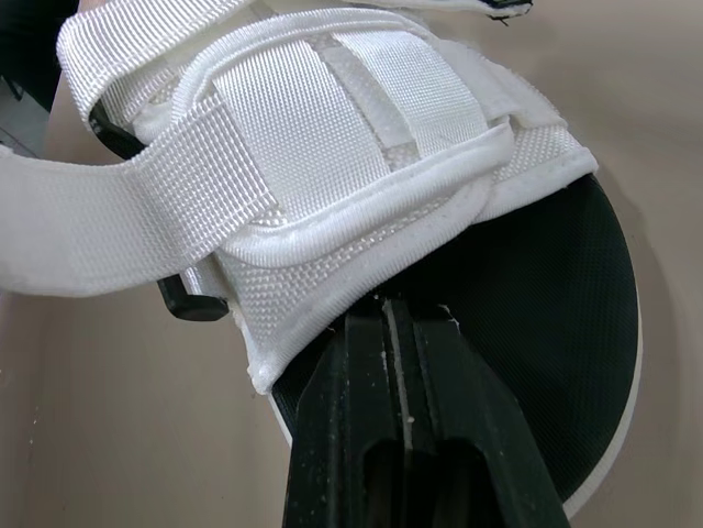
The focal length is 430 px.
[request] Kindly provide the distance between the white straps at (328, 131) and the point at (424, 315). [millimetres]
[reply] Just about 41 millimetres.
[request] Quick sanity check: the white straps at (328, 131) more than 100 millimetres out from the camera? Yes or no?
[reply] No.
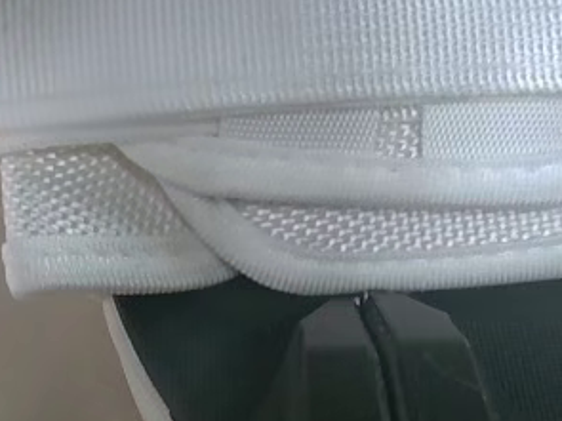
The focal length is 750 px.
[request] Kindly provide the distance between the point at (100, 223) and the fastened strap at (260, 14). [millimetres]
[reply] Just about 36 millimetres.
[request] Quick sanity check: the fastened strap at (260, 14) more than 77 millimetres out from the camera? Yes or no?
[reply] Yes.
